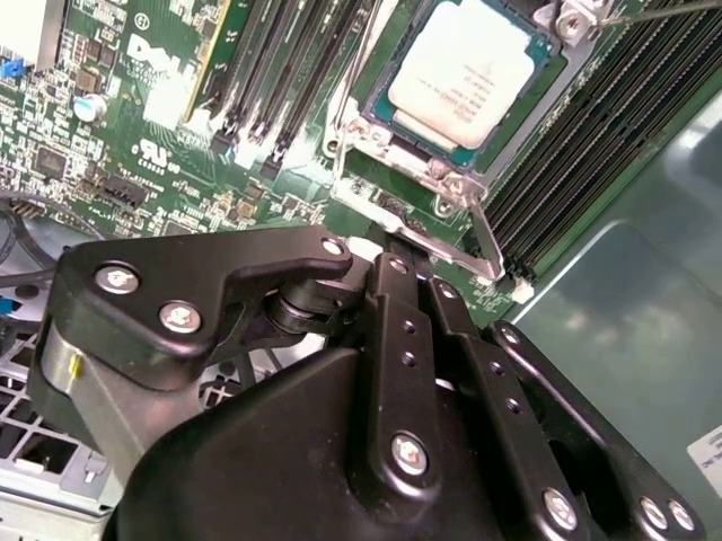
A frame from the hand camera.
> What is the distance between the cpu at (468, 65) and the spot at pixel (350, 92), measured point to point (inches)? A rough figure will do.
Straight line: 2 in.
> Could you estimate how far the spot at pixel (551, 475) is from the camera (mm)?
Roughly 70 mm from the viewpoint.
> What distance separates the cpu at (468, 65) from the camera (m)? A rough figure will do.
That's 0.16 m.
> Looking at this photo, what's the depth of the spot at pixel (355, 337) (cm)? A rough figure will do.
Somewhere near 10 cm.
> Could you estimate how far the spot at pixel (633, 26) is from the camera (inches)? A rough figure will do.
About 6 in.
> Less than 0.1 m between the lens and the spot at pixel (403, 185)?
nope
